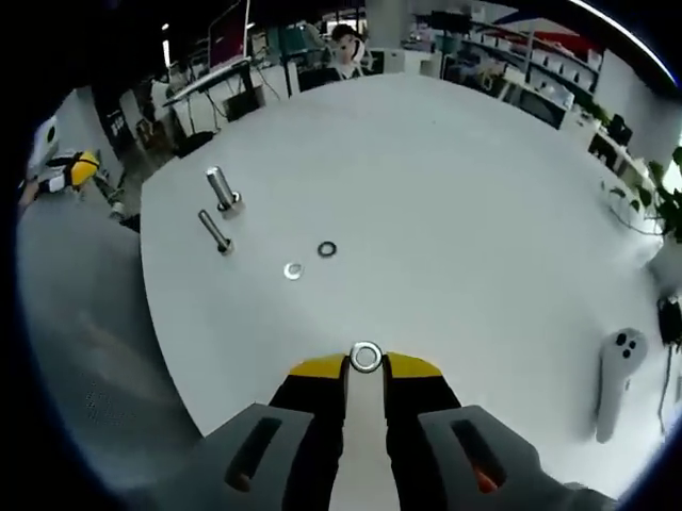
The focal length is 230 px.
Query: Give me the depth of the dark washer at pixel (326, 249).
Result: 21.8 centimetres
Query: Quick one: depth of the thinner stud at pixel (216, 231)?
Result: 20.0 centimetres
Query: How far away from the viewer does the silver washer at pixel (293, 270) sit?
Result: 20.5 centimetres
